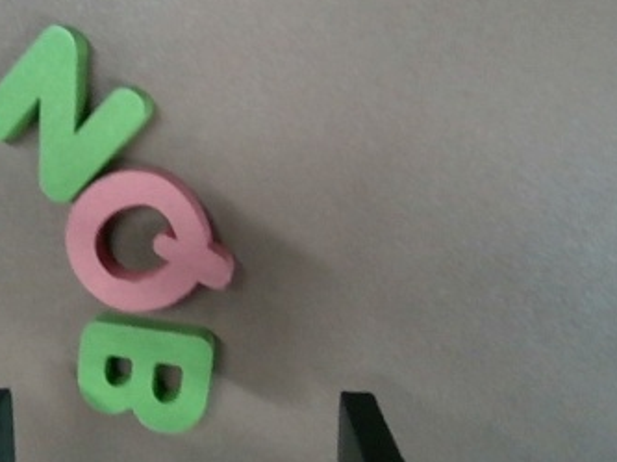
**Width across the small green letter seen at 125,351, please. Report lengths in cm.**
Somewhere near 3 cm.

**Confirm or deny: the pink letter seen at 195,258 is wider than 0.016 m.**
Yes

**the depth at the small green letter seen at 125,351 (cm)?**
Close to 17 cm.

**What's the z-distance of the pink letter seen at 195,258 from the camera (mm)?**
That's 163 mm.

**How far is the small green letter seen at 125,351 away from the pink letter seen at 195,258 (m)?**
Approximately 0.03 m.

